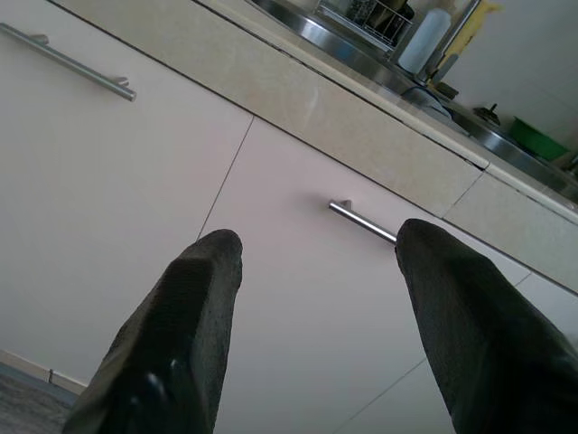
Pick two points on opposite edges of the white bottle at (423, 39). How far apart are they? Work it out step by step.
Actual size: about 5.4 cm
Edges: (415, 33), (435, 47)
Apparent size = sqrt((435 - 415)^2 + (47 - 33)^2) = 24 px
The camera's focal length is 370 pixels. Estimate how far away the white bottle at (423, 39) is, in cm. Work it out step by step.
Depth = focal length * actual size / apparent size = 370 * 5.4 / 24 = 83.3 cm
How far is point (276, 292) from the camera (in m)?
0.528
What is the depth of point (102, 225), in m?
0.519
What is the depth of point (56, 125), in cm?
44.3
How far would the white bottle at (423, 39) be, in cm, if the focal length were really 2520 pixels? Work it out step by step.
Depth = focal length * actual size / apparent size = 2520 * 5.4 / 24 = 567.0 cm
